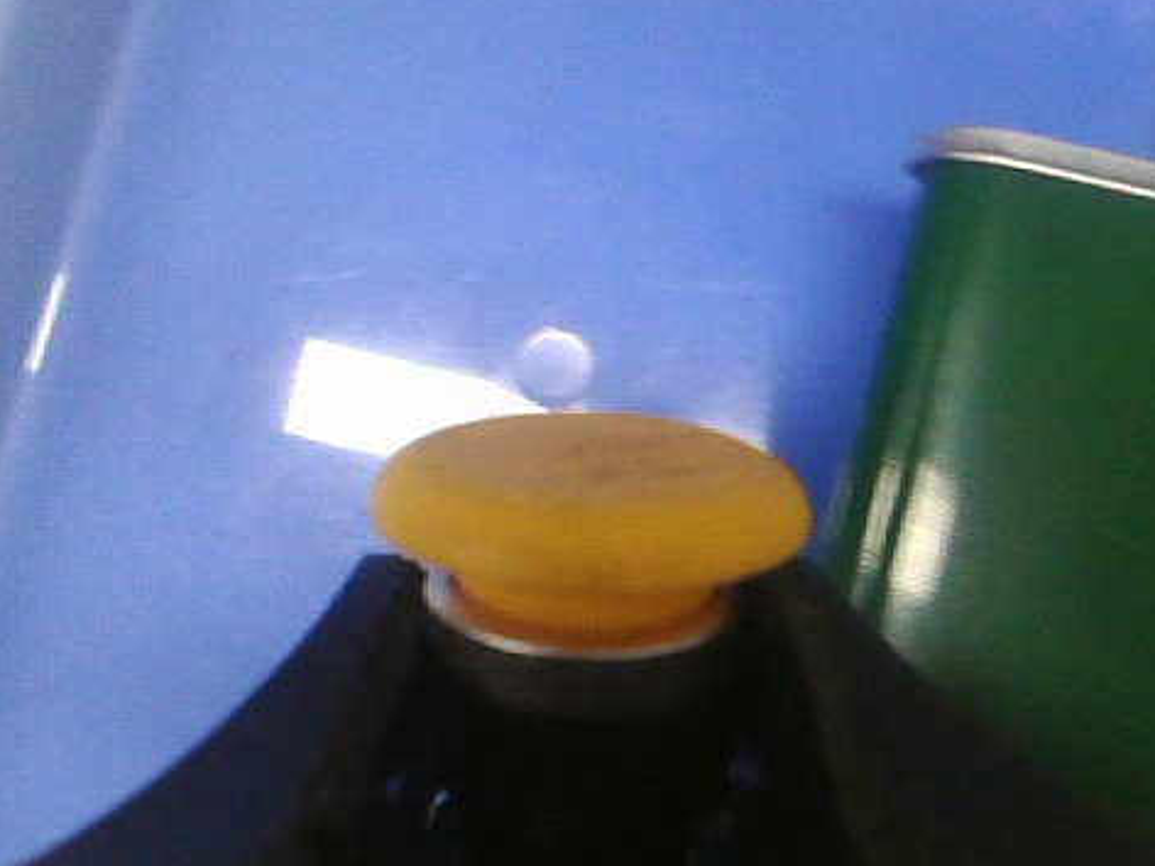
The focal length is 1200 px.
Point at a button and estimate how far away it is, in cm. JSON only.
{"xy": [586, 529], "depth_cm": 10.0}
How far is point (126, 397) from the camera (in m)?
0.253
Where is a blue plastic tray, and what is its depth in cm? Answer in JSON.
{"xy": [324, 148], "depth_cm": 25.8}
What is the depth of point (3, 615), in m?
0.249
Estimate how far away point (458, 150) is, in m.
0.257
